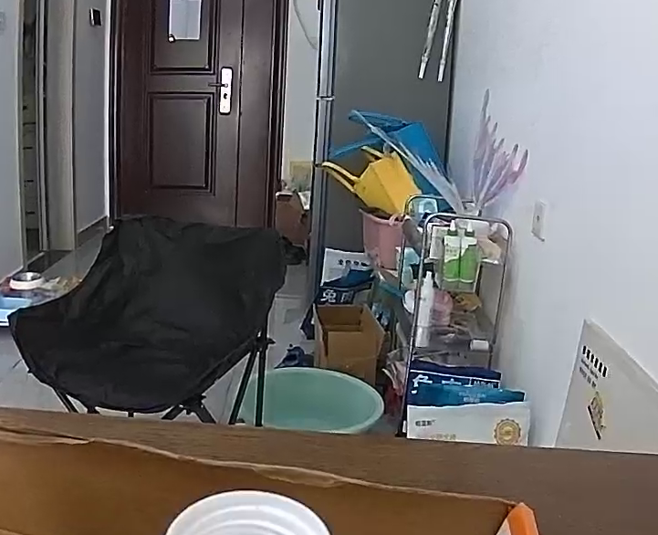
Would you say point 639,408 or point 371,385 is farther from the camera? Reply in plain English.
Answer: Point 371,385 is farther.
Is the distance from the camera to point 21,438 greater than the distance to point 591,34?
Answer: No
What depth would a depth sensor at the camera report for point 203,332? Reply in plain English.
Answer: Roughly 149 cm from the viewpoint.
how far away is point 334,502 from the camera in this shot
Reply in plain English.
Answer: I'd estimate 25 cm.
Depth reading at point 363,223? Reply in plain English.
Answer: Maybe 274 cm.
